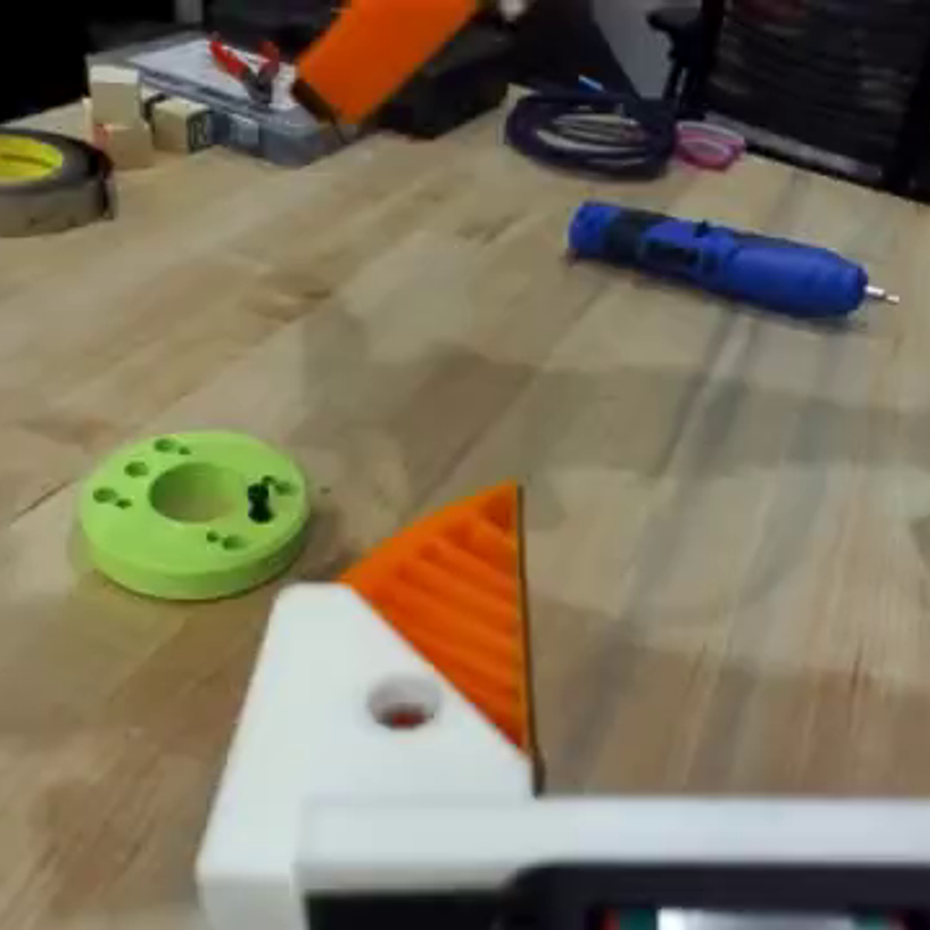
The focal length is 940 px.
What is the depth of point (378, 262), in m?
0.611
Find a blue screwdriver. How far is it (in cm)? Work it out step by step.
Location: (786, 275)
Endpoints: (726, 294), (741, 234)
Apparent span = √((741 − 726)² + (294 − 234)²) = 62 px
Real span ≈ 4.1 cm
Distance from the camera = focal length × real span / apparent span = 940 × 4.1 / 62 = 62.2 cm
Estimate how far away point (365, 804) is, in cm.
11.4
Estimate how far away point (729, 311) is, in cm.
63.9
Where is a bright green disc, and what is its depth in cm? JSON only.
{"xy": [195, 494], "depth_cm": 39.7}
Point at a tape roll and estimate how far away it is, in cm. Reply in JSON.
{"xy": [1, 182], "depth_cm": 55.1}
